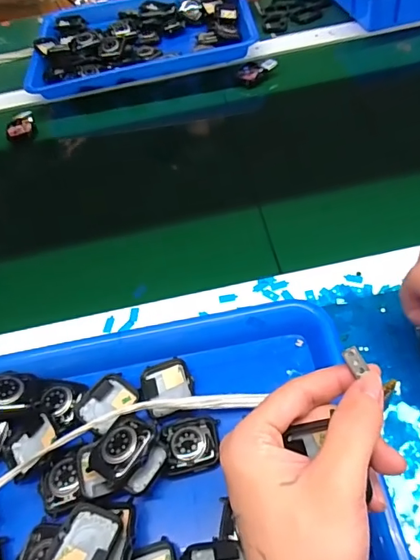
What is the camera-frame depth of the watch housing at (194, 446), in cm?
31.9
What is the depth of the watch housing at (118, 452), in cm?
30.7
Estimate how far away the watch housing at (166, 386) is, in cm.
34.5
